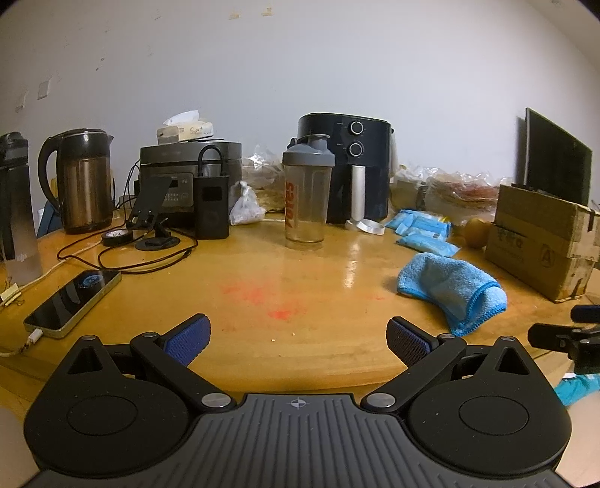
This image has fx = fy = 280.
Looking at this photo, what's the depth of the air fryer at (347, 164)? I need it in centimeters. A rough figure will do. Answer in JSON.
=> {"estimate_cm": 67}
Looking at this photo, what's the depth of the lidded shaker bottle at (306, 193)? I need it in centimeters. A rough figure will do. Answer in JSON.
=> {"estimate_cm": 48}
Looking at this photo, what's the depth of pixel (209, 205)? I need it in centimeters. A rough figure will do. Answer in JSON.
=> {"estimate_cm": 53}
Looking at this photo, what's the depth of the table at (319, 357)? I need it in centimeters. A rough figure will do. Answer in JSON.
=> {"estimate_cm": 24}
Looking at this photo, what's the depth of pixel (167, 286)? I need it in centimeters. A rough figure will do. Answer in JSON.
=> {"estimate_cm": 35}
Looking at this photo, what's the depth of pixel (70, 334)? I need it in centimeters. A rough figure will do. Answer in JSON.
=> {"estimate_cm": 21}
